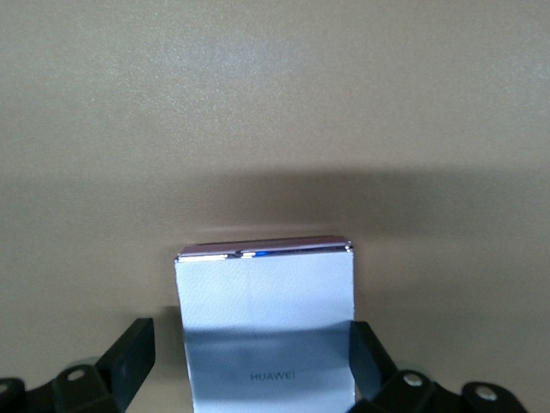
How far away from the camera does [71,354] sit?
0.538 feet

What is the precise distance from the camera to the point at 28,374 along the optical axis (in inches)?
6.57

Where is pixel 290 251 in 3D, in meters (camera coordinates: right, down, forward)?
(0.005, 0.018, 0.135)

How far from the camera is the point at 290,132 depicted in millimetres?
142

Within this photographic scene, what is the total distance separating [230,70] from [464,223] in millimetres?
121

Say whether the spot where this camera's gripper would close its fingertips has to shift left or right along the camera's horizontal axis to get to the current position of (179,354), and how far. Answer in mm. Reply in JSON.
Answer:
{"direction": "left", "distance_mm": 37}

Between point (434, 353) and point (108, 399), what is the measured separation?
0.141 meters

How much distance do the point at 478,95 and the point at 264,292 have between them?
0.120 m

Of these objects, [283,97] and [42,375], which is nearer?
[283,97]

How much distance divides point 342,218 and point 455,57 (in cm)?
8.0

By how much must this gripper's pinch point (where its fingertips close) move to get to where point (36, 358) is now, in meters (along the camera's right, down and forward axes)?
(-0.110, 0.016, 0.001)

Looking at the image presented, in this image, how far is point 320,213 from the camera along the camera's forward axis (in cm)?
14.7

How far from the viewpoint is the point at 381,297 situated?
15.4 cm

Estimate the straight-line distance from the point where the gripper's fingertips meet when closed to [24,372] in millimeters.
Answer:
119

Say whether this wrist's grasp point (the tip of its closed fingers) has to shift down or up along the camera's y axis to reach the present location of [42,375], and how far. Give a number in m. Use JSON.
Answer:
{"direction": "down", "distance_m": 0.025}

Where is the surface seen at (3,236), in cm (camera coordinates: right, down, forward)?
(-12.8, 1.3, 15.4)

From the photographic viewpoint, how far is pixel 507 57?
5.24 inches

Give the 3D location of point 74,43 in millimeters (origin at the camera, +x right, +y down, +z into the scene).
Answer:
(-85, -68, 137)

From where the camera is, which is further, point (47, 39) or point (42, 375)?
point (42, 375)

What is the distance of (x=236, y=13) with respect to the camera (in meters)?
0.134

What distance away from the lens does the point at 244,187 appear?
0.480ft

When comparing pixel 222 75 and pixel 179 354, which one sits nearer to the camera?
pixel 222 75

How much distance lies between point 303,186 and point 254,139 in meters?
0.029

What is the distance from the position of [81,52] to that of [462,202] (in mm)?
175

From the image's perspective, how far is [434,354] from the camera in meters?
0.158
